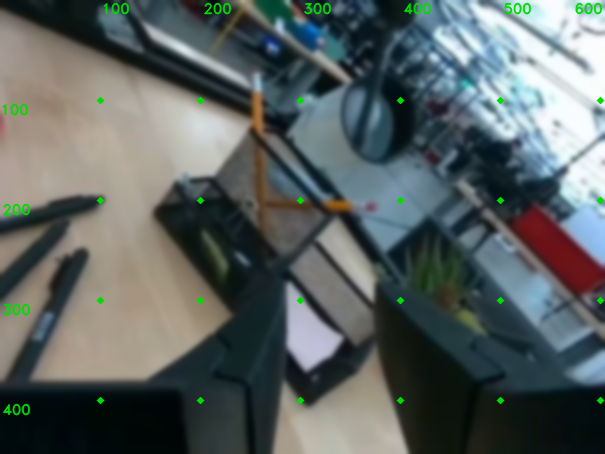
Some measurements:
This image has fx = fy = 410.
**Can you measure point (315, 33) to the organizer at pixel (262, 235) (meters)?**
2.5 meters

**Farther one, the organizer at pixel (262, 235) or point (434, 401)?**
The organizer at pixel (262, 235)

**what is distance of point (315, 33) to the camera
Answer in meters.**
2.5 meters

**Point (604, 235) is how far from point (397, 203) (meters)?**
1.8 meters

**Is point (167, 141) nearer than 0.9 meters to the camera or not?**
Yes

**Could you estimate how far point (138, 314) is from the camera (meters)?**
0.3 meters

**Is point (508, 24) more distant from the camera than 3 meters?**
Yes

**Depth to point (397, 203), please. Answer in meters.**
4.3 meters

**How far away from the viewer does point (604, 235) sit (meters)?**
3.2 meters

